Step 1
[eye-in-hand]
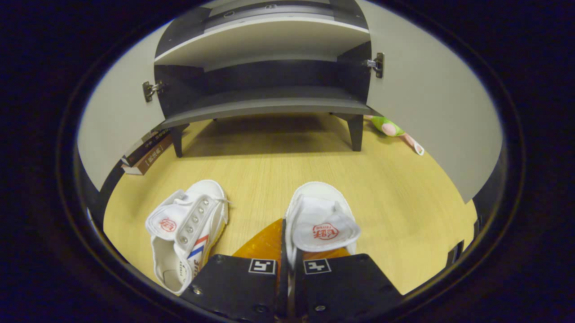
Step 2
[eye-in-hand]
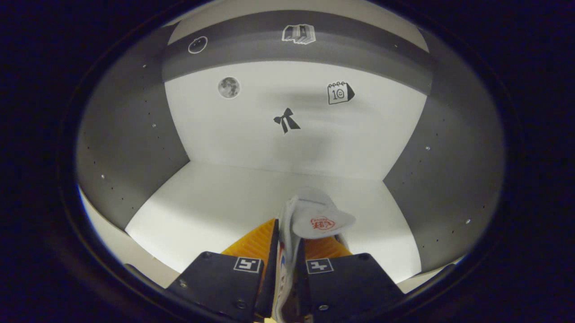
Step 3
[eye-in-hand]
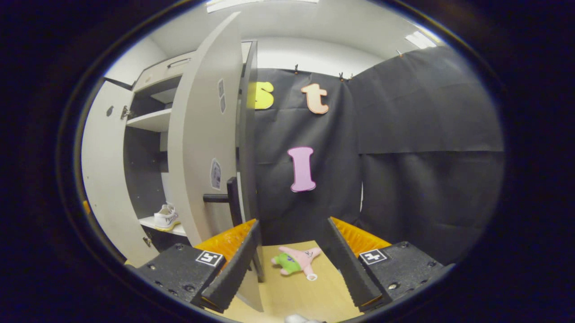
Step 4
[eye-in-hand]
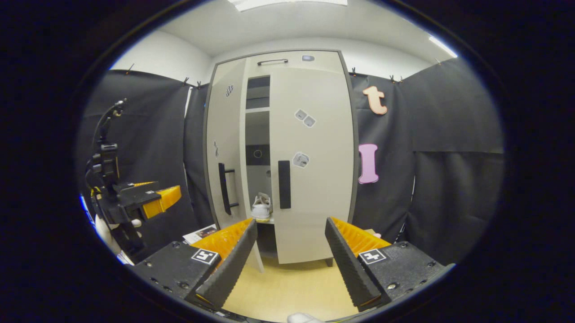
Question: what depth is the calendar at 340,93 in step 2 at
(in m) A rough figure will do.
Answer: 0.18

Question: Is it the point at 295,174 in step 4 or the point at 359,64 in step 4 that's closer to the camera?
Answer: point at 295,174 in step 4

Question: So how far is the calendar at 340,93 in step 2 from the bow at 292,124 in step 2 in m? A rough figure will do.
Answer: 0.10

